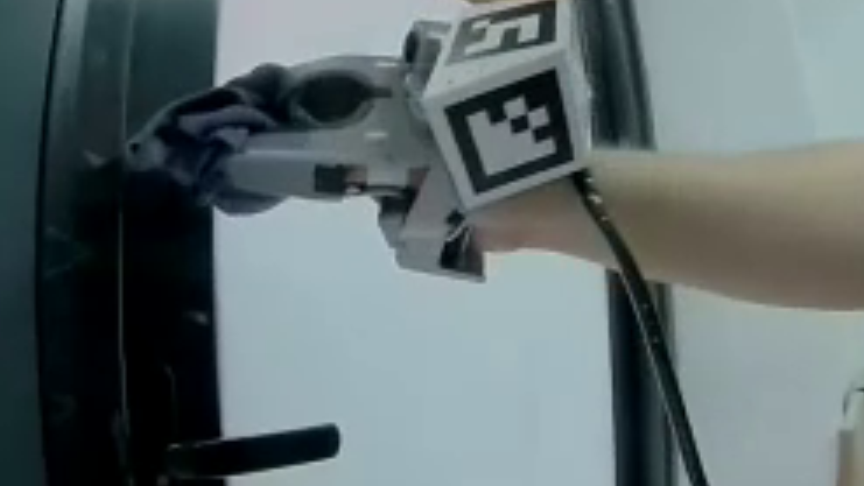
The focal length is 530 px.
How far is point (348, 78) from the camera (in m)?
0.29
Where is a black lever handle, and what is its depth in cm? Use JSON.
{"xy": [260, 449], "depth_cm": 30.9}
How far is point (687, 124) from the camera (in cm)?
86.4
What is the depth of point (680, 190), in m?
0.28
